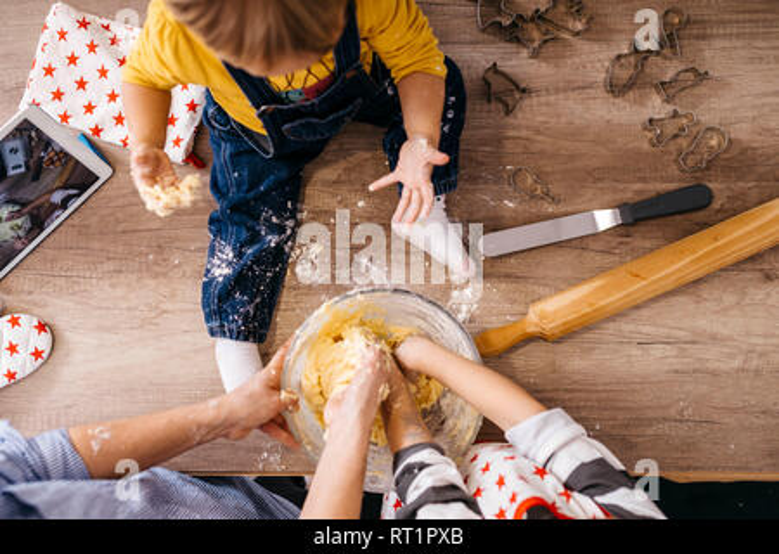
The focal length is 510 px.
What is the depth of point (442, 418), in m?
0.698
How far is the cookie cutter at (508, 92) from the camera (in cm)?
80.3
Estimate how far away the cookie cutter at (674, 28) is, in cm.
79.5
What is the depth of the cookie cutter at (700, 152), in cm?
77.5
